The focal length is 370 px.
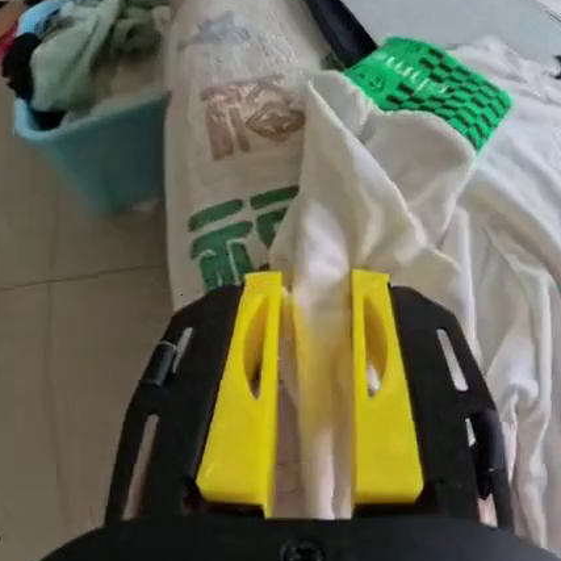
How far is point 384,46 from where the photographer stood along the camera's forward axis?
215 millimetres

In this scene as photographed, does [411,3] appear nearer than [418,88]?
No

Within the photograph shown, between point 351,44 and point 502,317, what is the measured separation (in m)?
0.231

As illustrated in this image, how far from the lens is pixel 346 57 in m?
0.243

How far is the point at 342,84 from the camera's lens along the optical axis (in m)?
0.190

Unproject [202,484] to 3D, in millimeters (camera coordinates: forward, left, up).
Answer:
(64, 15, -39)

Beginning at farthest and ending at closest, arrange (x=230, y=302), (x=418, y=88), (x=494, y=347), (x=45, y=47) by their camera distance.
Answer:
(x=45, y=47) → (x=418, y=88) → (x=494, y=347) → (x=230, y=302)

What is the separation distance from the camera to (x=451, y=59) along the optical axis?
0.207 meters

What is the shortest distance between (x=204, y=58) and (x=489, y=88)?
0.215 metres

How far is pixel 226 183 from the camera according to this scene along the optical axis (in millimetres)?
203

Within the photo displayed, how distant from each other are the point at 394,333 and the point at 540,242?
143mm

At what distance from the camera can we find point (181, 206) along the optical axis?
0.692 ft

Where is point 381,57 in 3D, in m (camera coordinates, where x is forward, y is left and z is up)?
(0.208, -0.064, 0.146)

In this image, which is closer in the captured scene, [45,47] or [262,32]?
[262,32]

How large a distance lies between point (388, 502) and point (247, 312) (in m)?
0.061

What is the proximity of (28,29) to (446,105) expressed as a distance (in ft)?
2.666

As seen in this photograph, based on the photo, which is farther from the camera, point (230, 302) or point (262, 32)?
point (262, 32)

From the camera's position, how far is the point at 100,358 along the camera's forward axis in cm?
55.7

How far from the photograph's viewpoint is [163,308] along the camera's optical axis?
1.982 feet

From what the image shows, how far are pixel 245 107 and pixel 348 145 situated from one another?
101mm

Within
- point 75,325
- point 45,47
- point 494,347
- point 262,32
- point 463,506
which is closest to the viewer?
point 463,506

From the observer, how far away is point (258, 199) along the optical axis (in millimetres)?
194

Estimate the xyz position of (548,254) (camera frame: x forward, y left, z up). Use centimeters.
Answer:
(16.9, -14.7, 1.3)
